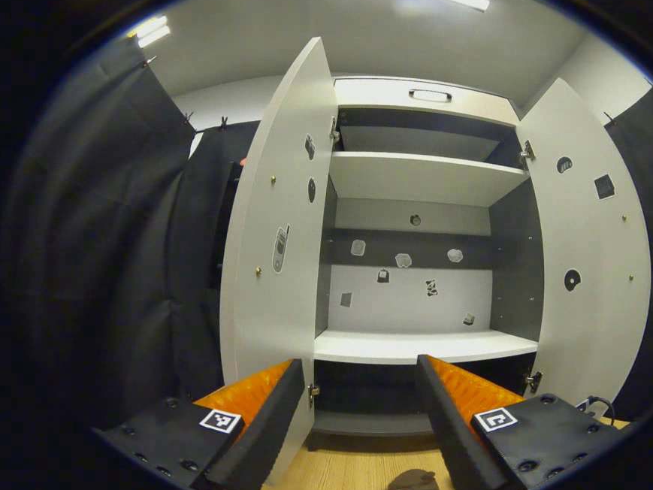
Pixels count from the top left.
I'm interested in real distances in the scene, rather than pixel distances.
From point (209,130) to point (486,291) it is one hundred fifty-seven centimetres.
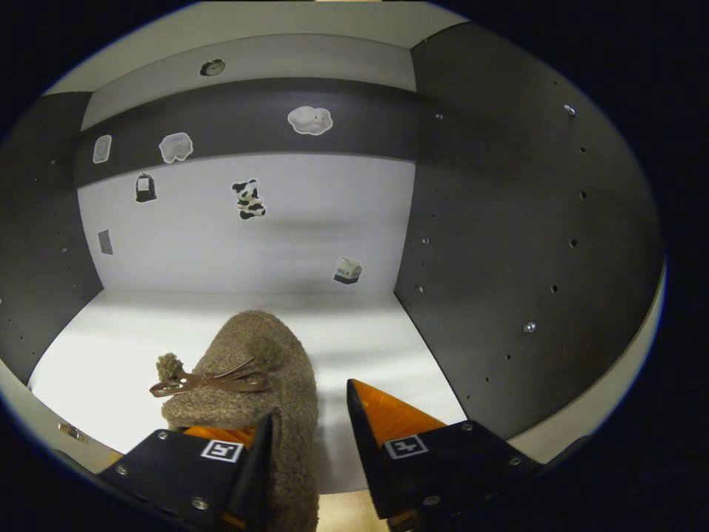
From point (466,182) to the brown shoe located at (248,369) it is twenty-four centimetres.
